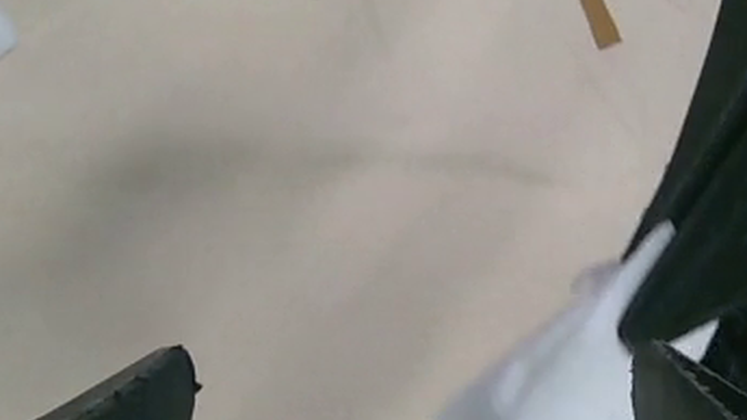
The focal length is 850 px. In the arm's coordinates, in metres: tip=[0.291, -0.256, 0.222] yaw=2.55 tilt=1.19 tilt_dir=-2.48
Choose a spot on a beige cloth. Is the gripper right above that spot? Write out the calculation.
Beige cloth: pixel (308, 130)
Spot straight below the gripper: (74, 384)
Gap right in the image ≈ 0.089 m
Gap up in the image ≈ 0.117 m
Image right, in the arm's axes = (cos(yaw), sin(yaw)) = (cos(2.55), sin(2.55)) = (-0.830, 0.558)
Image up, in the arm's axes = (-sin(yaw), cos(yaw)) = (-0.558, -0.830)
Move = gap right × image right + gap up × image up = 0.089 × (-0.830, 0.558) + 0.117 × (-0.558, -0.830) = (-0.139, -0.047) m
Target = tip + move = (0.291, -0.256) + (-0.139, -0.047) = (0.152, -0.303) m
Distance to move = √((-0.139)² + (-0.047)²) = 0.147 m
Lined up (within 0.02 m)? 0.147 ≥ 0.02, so no
